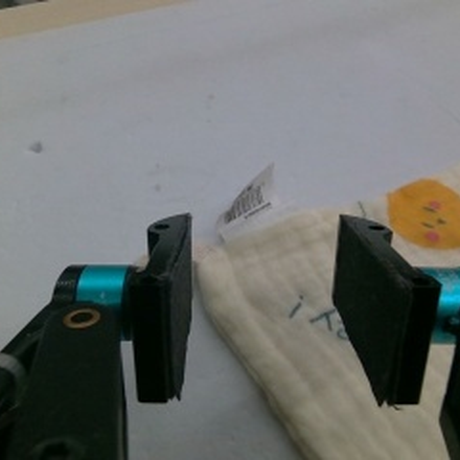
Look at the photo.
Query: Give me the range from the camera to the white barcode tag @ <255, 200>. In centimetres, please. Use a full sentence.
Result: The camera sees the white barcode tag @ <255, 200> at a depth of 16.9 cm.
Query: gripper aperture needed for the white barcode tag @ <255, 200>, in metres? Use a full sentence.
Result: The white barcode tag @ <255, 200> has a width of 0.014 m.
